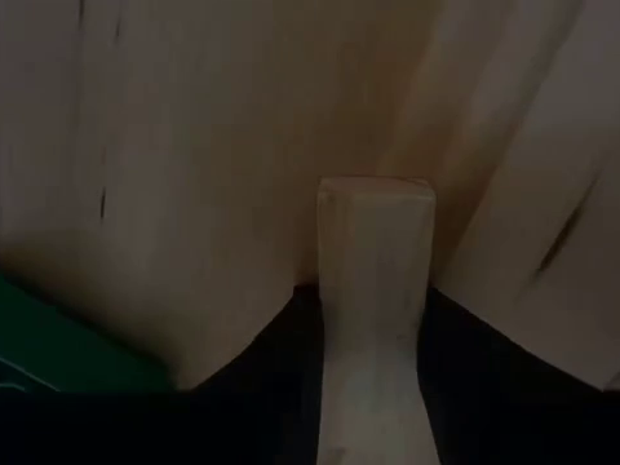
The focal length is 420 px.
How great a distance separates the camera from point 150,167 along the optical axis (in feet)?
0.345

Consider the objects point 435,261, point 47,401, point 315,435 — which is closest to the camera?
point 47,401

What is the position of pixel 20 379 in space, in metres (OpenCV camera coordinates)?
(-0.070, 0.035, 0.104)

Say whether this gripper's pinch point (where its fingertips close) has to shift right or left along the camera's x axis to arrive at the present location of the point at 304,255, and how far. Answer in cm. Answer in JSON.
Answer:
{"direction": "left", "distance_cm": 1.9}

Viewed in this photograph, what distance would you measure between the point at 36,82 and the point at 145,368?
0.254 feet

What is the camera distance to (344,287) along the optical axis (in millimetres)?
93

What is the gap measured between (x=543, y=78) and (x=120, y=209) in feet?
0.342

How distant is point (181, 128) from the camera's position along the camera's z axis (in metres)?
0.100

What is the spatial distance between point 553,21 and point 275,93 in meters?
0.058

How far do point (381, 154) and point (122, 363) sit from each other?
0.089 meters

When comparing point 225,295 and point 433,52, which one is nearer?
point 433,52

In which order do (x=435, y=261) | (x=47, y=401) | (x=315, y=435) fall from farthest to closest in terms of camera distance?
(x=435, y=261) → (x=315, y=435) → (x=47, y=401)

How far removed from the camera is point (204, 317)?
0.397 feet

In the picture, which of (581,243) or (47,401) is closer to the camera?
(47,401)

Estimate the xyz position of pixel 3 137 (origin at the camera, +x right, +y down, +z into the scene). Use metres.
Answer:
(-0.076, -0.023, 0.108)

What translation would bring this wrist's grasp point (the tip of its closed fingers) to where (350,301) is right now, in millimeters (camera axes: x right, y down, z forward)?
(-8, -5, -15)

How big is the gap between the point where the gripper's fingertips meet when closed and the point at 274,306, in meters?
0.028

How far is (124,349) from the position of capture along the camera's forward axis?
121mm

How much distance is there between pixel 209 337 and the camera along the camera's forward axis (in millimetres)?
124

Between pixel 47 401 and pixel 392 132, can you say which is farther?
pixel 392 132

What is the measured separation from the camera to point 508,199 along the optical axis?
0.310 ft

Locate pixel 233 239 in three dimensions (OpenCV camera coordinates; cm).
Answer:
(-2.0, 0.2, 11.0)

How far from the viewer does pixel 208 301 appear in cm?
11.9

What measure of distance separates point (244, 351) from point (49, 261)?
0.266 feet

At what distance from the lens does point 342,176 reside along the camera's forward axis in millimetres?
98

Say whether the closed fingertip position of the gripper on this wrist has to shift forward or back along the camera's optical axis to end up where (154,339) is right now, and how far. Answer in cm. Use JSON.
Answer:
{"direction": "forward", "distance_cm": 1.8}

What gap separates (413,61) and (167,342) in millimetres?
102
